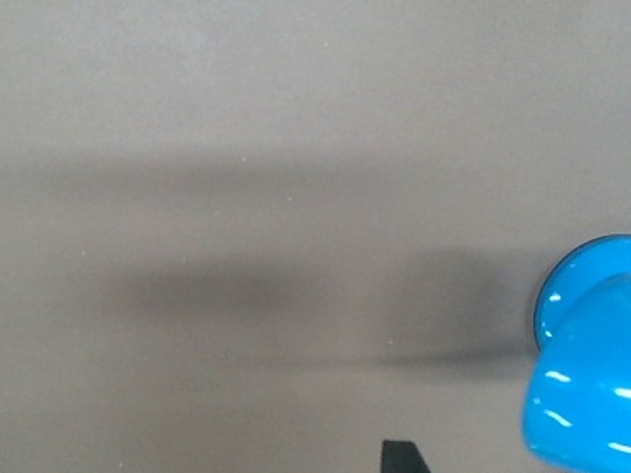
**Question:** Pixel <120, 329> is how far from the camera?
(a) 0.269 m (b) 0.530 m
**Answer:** b

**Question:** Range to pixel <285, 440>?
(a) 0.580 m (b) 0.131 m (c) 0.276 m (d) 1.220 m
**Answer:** a

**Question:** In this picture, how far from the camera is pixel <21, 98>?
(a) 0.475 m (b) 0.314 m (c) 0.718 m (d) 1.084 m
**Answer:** a

